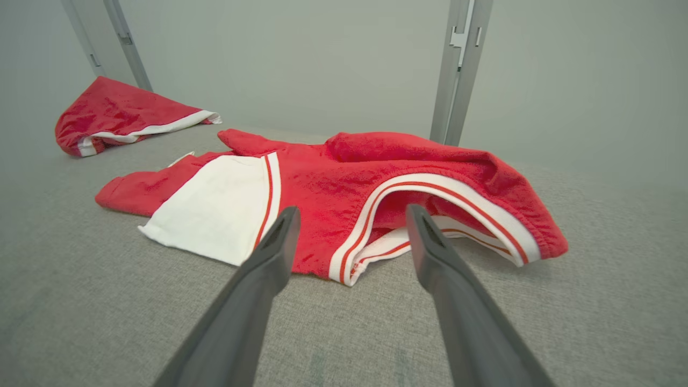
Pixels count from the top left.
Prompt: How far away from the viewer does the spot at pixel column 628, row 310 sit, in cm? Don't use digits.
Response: Seventeen centimetres

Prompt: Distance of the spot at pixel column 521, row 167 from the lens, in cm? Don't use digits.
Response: Thirty-five centimetres

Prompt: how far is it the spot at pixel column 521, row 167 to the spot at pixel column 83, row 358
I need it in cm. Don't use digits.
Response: Forty-seven centimetres

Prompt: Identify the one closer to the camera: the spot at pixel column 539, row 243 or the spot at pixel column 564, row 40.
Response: The spot at pixel column 539, row 243

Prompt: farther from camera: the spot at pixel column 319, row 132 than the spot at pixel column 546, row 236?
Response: Yes

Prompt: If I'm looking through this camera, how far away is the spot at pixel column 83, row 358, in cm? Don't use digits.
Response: Seventeen centimetres

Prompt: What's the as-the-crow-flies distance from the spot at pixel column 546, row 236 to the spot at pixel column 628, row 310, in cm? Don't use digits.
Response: Eight centimetres

